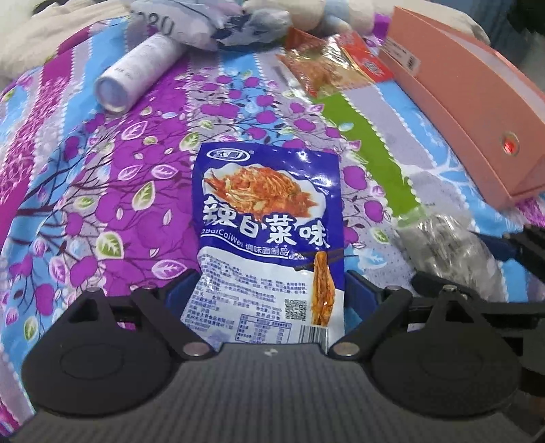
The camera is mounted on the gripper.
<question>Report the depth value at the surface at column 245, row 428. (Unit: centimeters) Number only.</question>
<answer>3.5</answer>
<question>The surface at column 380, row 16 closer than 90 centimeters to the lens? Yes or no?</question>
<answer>yes</answer>
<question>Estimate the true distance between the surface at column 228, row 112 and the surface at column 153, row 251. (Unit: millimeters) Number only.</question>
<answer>160</answer>
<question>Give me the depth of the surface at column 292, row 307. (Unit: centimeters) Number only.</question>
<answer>13.0</answer>
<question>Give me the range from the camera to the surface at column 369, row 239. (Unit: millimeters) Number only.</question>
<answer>173</answer>
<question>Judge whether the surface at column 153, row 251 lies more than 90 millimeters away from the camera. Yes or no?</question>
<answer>yes</answer>
